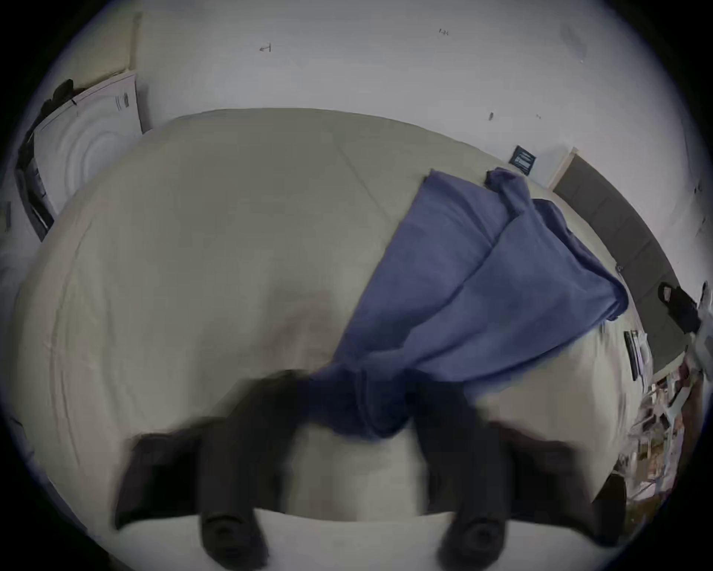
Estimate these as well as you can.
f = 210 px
From the lens, the spot at pixel [439, 152] is about 44 centimetres away.
The distance from the camera to the spot at pixel [287, 149] is 28 centimetres.
Of the spot at pixel [251, 216] and the spot at pixel [292, 122], the one nearer the lens is the spot at pixel [251, 216].
Of the spot at pixel [504, 155] and the spot at pixel [438, 164], the camera is farther from the spot at pixel [504, 155].
By my estimate, the spot at pixel [495, 156] is 78 centimetres from the camera.
